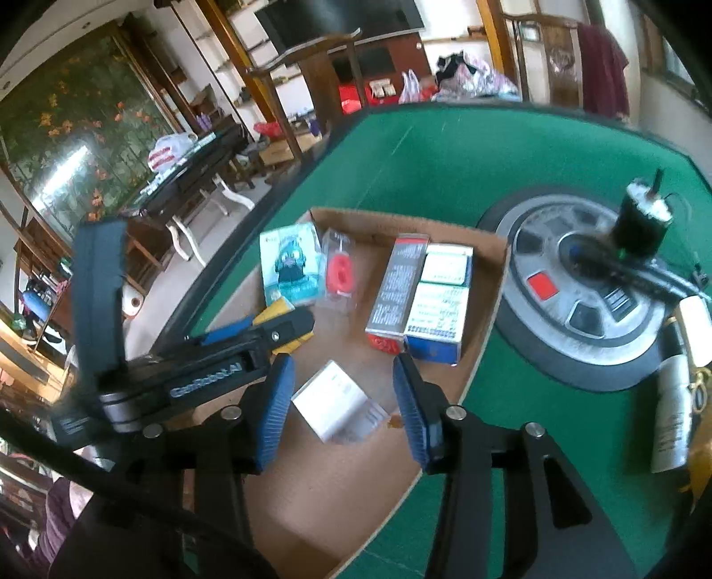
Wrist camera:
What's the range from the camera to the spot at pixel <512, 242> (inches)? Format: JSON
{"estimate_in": 8}
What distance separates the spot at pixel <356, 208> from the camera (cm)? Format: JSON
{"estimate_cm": 30}
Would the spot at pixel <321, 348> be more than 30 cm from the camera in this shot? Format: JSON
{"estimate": false}
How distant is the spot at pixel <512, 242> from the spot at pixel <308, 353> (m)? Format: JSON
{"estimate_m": 0.19}
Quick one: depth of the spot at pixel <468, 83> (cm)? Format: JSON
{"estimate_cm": 110}
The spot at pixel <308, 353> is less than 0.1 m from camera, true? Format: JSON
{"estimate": false}
